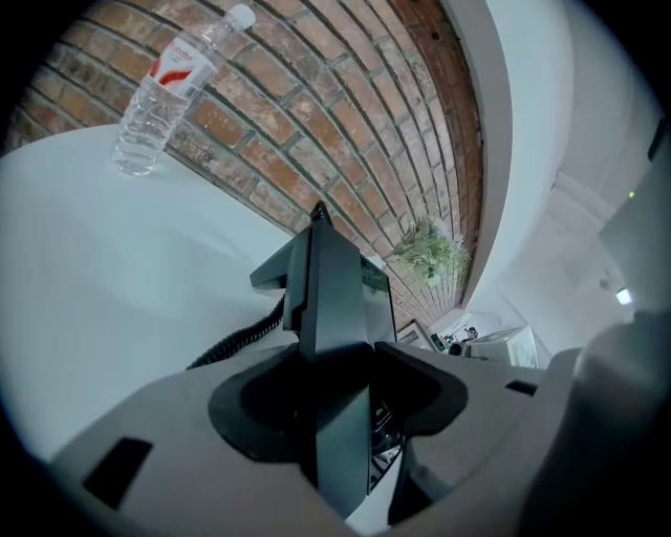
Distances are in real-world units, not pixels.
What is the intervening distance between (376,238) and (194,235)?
479mm

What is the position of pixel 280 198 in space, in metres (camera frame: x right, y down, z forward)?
(-0.124, -0.152, 0.322)

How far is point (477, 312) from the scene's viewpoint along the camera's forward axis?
91.65 inches

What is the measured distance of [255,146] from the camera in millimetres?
233

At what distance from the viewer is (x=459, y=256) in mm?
332

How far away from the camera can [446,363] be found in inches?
2.61

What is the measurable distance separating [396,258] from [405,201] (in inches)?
8.29

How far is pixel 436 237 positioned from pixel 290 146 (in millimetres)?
371

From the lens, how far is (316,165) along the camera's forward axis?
0.301 meters

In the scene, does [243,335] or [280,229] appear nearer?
[243,335]

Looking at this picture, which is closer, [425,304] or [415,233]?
[415,233]

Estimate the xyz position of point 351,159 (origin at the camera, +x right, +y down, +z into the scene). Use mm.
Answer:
(33, -244, 317)

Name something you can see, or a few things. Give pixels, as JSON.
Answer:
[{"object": "coiled cord", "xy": [236, 341]}]

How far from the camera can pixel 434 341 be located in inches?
61.79

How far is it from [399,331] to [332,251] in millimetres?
1752

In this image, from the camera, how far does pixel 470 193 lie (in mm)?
538

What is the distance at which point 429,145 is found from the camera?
0.344 metres
